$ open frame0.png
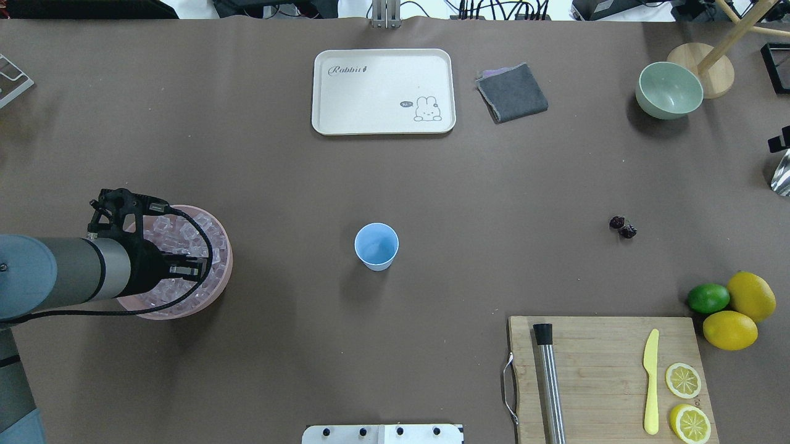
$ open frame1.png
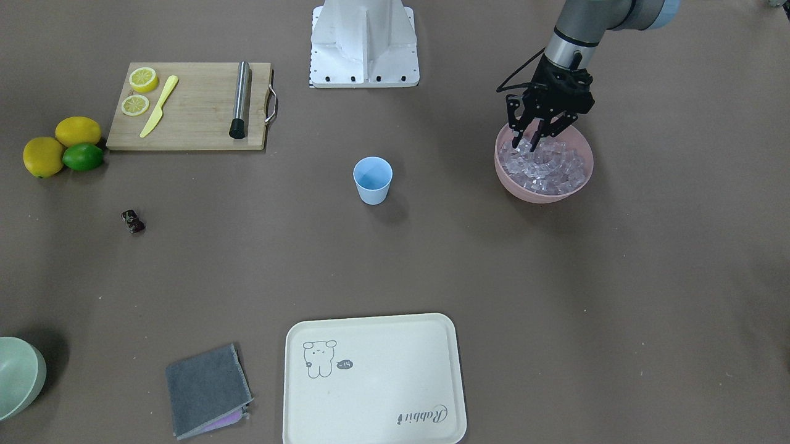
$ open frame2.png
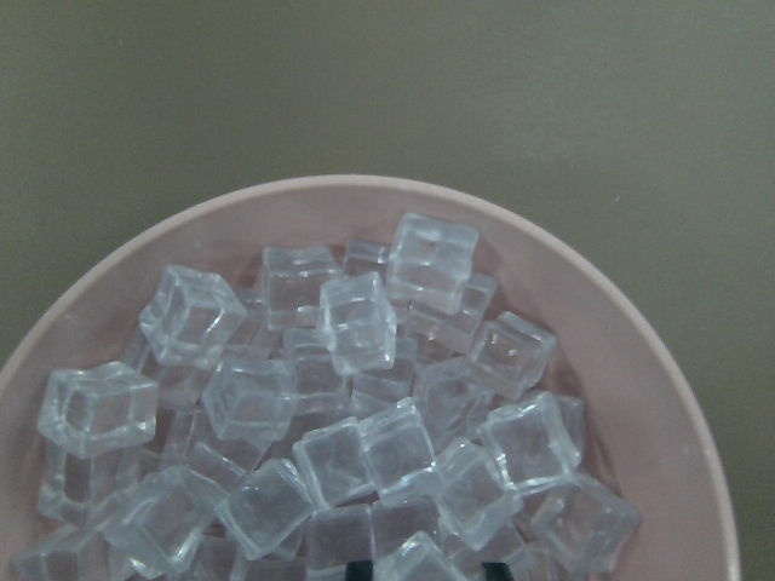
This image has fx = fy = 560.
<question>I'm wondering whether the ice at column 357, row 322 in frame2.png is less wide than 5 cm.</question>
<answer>yes</answer>
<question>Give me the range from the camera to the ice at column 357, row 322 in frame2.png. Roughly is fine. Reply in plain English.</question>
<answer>Maybe 18 cm.</answer>
